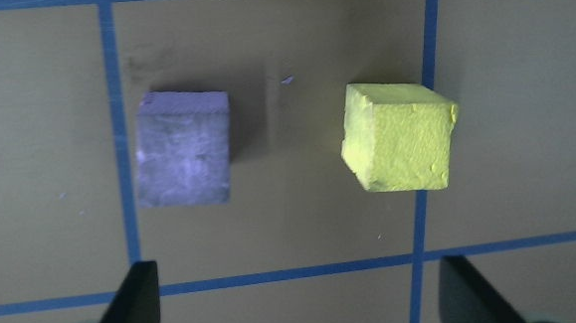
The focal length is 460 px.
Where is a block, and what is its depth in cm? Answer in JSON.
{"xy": [399, 124], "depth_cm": 29.7}
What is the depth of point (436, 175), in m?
0.31
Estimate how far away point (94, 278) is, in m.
0.37
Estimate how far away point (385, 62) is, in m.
0.35
